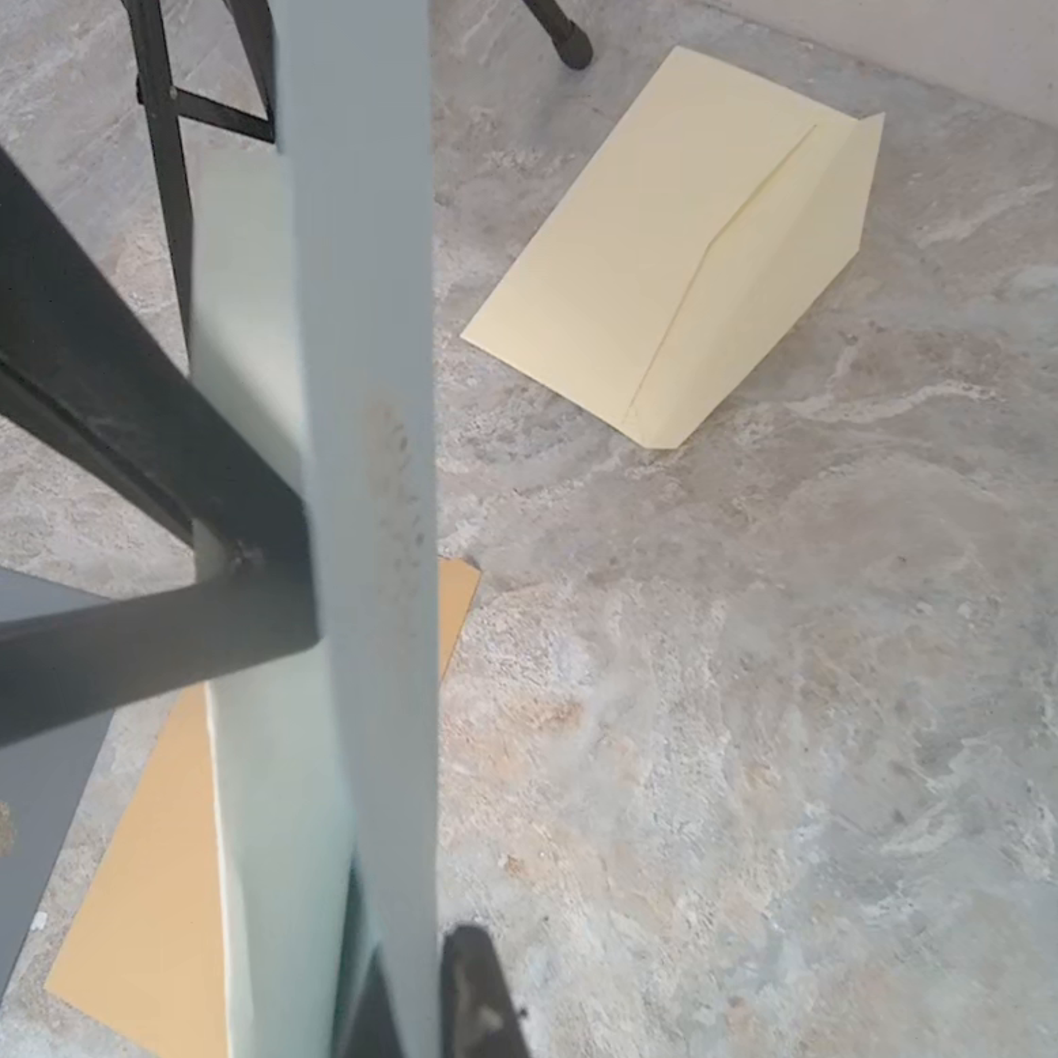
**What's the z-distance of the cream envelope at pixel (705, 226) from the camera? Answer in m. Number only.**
0.489

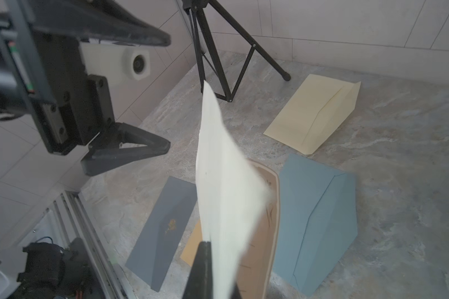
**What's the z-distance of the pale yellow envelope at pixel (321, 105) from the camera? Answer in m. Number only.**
0.469

